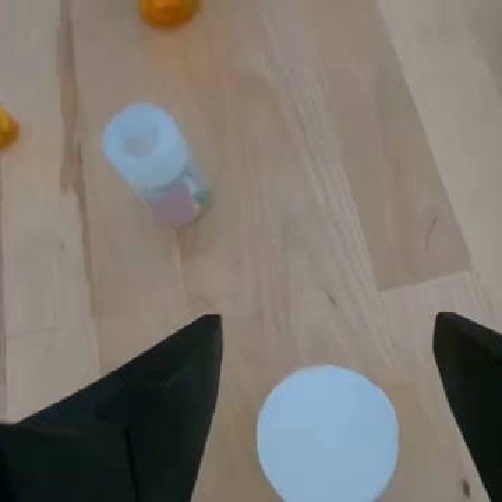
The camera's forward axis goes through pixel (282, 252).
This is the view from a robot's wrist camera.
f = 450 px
Query: What would the coordinates of the white bottle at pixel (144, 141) be in the camera's reference frame (x right, y down, z forward), in cm?
Result: (-5.7, -4.5, 18.3)
